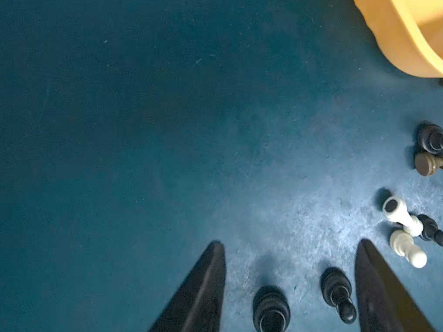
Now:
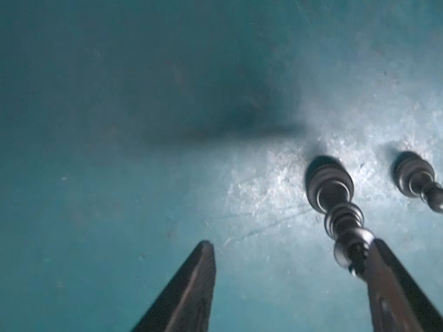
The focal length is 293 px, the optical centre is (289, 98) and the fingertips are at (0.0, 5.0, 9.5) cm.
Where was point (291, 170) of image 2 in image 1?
[240, 304]
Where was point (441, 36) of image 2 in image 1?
[333, 177]
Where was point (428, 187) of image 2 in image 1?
[341, 300]
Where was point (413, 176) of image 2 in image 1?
[333, 290]
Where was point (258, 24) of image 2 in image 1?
[198, 198]
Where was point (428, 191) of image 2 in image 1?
[340, 304]
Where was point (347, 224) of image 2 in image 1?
out of view
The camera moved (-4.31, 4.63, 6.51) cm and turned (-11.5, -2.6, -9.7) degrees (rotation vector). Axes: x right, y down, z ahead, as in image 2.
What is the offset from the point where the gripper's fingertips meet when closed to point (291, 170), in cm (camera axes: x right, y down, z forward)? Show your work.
Same point in image 1: (240, 304)
Lens distortion: small
Without the rotation = (240, 304) rotated by (11.5, 2.6, 9.7) degrees = (232, 217)
Parallax in x = 232 - 291 = -59 px
Pixels from centre = 232 - 289 = -57 px
Depth = (focal length × move right - pixels from centre × move ahead) / parallax = (293 × (-4.31) - (-57) × 6.51) / (-59) = (-1262.83 - (-371.07)) / (-59) = -891.76 / (-59) = 15.1 cm
Right of the camera ≈ 0.1 cm
Down from the camera ≈ 3.5 cm
Offset = (right, down, depth) - fingertips = (0.1, 3.5, 15.1) - (0.0, 5.0, 9.5) = (0.1, -1.5, 5.6) cm
Between the fingers? no
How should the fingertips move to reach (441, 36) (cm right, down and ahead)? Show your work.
Same point in image 1: (333, 177)
Lens distortion: small
Without the rotation = (333, 177) rotated by (11.5, 2.6, 9.7) degrees = (336, 124)
Parallax in x = 336 - 441 = -105 px
Pixels from centre = 336 - 289 = 47 px
Depth = (focal length × move right - pixels from centre × move ahead) / parallax = (293 × (-4.31) - 47 × 6.51) / (-105) = (-1262.83 - 305.97) / (-105) = -1568.8 / (-105) = 14.9 cm
Right of the camera ≈ 7.7 cm
Down from the camera ≈ -3.0 cm
Offset = (right, down, depth) - fingertips = (7.7, -3.0, 14.9) - (0.0, 5.0, 9.5) = (7.7, -8.0, 5.4) cm
Between the fingers? no
